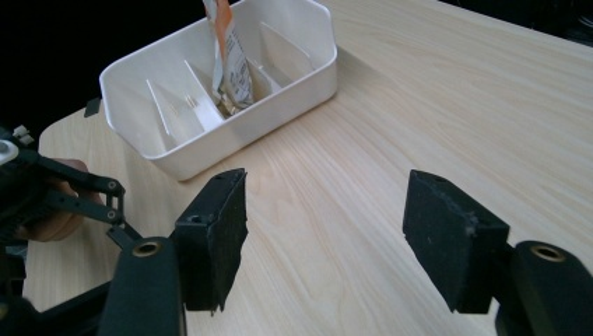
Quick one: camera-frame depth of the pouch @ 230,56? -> about 0.301 m
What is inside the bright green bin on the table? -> The bin is white, not green; it holds a packet.
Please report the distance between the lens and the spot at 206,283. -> about 0.071 m
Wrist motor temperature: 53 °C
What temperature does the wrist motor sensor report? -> 53 °C
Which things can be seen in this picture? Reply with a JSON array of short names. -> ["divided bin", "snack-style packet", "black gripper jaws", "second robot gripper or arm part", "table"]
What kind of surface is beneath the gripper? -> It is a table with a pale wood-grain top.
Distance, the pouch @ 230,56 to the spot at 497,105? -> about 0.265 m
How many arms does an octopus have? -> An octopus has eight arms.
